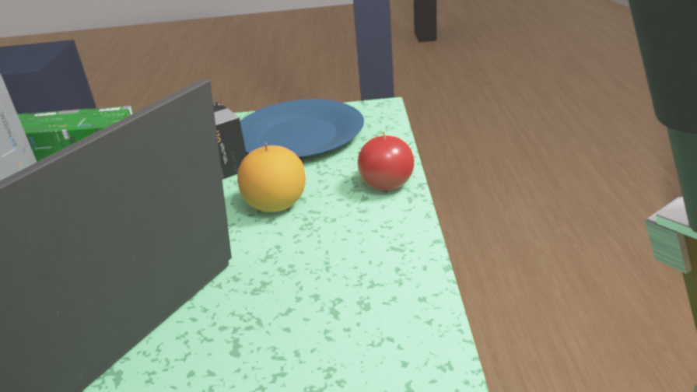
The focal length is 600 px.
Input: Is the spot at pixel x=379, y=145 nearer the camera than the plate @ x=302, y=126, or is it the reverse?
a) the plate @ x=302, y=126
b) the spot at pixel x=379, y=145
Output: b) the spot at pixel x=379, y=145
Input: Is the spot at pixel x=120, y=353 nearer the camera than the spot at pixel x=590, y=286, or is it the reverse?
a) the spot at pixel x=590, y=286
b) the spot at pixel x=120, y=353
Output: b) the spot at pixel x=120, y=353
Input: Is the spot at pixel x=56, y=144 nearer the camera than the spot at pixel x=39, y=103, or is it the reverse?
a) the spot at pixel x=39, y=103
b) the spot at pixel x=56, y=144
Output: b) the spot at pixel x=56, y=144
Input: Is the spot at pixel x=371, y=158 nearer the camera than the spot at pixel x=551, y=271, or is it the reverse?
a) the spot at pixel x=551, y=271
b) the spot at pixel x=371, y=158
Output: b) the spot at pixel x=371, y=158
Input: I want to know how far the spot at pixel x=56, y=144 is from the plate @ x=302, y=126.
a) 20.8 centimeters
b) 56.2 centimeters
c) 34.2 centimeters
d) 92.5 centimeters
Output: c) 34.2 centimeters
Input: What's the straight distance from the spot at pixel x=120, y=353 over to the spot at pixel x=590, y=286?
a) 311.2 centimeters
b) 165.9 centimeters
Output: b) 165.9 centimeters
Input: What is the distance between the spot at pixel x=551, y=271 and the spot at pixel x=379, y=145, measured point to point?
a) 143.1 centimeters
b) 543.3 centimeters
c) 223.3 centimeters
d) 348.3 centimeters
Output: a) 143.1 centimeters
